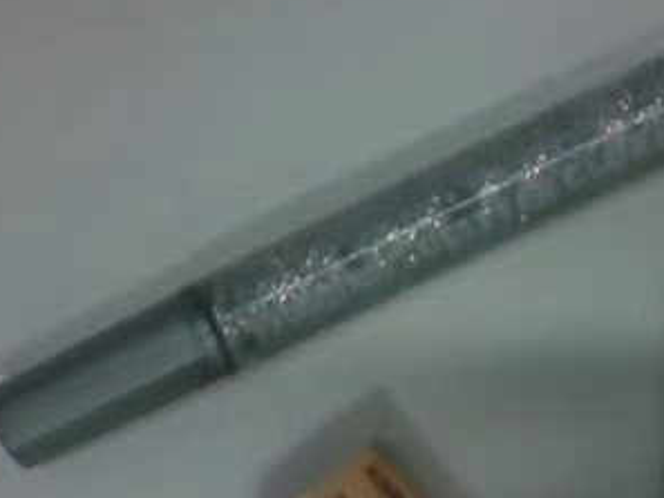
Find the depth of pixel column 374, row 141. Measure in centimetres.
19.5
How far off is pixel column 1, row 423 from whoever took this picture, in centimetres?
18.1
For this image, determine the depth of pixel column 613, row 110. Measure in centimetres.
18.4
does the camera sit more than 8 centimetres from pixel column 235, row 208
Yes.
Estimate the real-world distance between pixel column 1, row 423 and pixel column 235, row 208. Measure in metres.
0.044
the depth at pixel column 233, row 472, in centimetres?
18.9
